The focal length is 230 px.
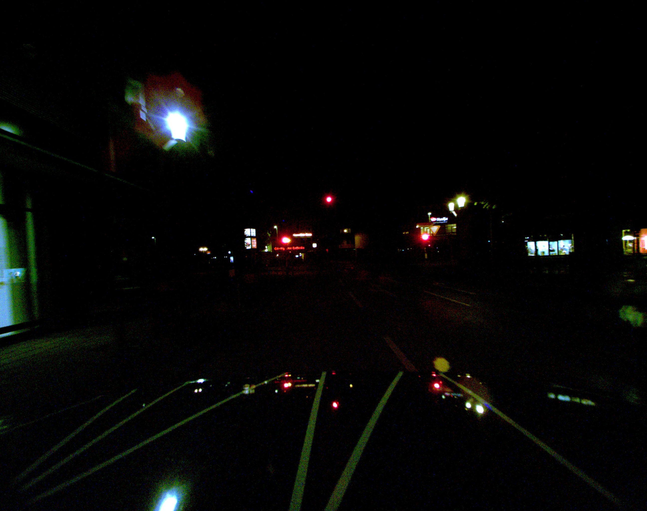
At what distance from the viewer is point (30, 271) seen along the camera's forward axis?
16.2 ft

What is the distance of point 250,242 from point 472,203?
3688 cm

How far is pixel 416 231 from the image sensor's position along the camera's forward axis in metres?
41.8

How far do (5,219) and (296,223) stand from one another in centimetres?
4997

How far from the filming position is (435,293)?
955cm

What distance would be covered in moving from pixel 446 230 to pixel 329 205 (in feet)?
99.7

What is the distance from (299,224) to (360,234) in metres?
16.6

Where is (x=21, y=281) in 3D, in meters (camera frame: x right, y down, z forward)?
(-6.32, 0.48, 4.74)

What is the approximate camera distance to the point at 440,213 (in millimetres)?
40663

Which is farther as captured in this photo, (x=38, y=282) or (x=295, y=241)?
(x=295, y=241)

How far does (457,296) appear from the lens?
8.49m

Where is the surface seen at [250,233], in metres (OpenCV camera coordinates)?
(-8.58, -2.82, 26.23)

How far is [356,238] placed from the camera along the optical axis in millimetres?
61602

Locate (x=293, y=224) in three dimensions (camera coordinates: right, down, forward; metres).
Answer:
(-7.39, -8.01, 53.68)

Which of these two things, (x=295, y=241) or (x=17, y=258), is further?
(x=295, y=241)

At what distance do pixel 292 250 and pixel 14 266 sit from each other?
48715 millimetres

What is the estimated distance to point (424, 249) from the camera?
159ft

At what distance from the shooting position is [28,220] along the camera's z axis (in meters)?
4.92

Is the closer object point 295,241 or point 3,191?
point 3,191

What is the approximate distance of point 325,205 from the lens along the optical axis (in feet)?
60.8

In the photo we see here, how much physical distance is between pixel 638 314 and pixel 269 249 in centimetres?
5139
